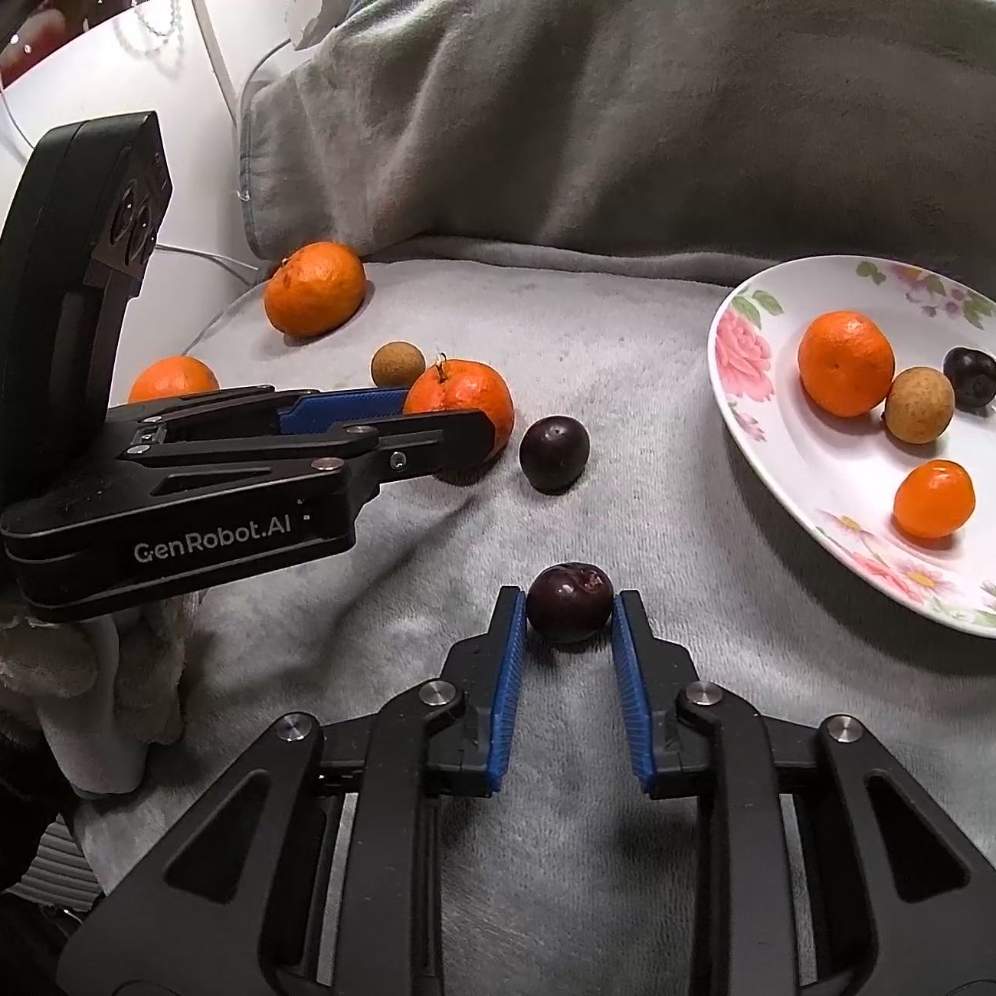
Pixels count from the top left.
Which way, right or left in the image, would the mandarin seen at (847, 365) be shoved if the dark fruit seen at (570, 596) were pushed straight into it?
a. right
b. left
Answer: a
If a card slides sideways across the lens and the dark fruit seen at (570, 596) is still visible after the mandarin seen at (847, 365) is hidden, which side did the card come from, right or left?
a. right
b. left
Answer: a
